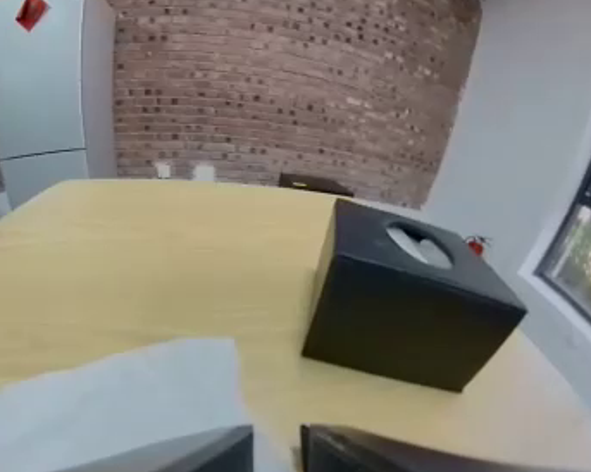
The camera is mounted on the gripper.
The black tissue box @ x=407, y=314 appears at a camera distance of 0.13 m.
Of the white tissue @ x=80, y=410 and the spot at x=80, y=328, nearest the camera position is the white tissue @ x=80, y=410.
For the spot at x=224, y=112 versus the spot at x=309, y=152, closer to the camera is the spot at x=224, y=112.
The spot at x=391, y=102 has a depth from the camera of 1.95 m.
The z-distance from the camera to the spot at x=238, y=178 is 1.93 m.
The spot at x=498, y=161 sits 1.74 m from the camera.
